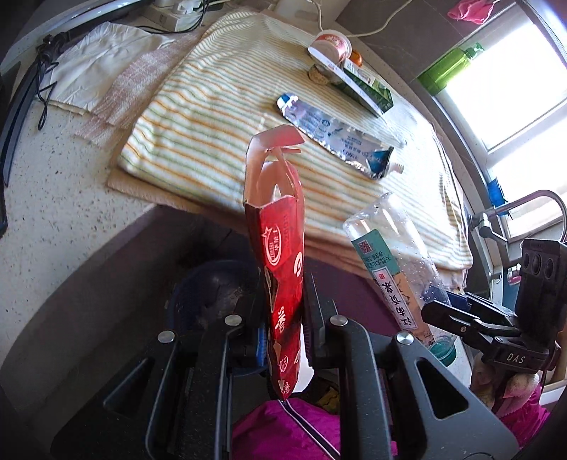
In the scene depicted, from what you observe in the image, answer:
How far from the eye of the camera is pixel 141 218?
0.14m

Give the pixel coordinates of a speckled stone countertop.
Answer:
(46, 219)

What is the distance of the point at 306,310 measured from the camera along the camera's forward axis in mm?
89

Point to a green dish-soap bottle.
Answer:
(450, 67)

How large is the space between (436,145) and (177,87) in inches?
22.69

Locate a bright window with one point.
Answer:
(510, 88)

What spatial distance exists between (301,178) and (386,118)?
264 mm

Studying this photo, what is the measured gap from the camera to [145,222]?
0.15m

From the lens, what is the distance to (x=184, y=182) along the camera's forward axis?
15.3 cm

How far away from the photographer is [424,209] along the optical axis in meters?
0.27

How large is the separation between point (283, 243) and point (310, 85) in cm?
27.8

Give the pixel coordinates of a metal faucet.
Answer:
[525, 202]

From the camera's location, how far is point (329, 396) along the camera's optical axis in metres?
0.74

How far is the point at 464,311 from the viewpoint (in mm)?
118

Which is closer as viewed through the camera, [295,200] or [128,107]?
[295,200]

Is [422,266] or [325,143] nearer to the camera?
[422,266]

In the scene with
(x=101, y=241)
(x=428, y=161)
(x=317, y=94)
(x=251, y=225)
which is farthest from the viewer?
(x=428, y=161)

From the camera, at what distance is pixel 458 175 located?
0.54 metres

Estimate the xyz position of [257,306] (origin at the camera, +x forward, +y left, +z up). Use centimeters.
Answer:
(8.9, 1.1, -3.5)

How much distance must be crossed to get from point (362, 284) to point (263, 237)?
0.27 metres

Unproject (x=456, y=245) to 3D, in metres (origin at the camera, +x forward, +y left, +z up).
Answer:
(0.292, -0.298, -0.036)
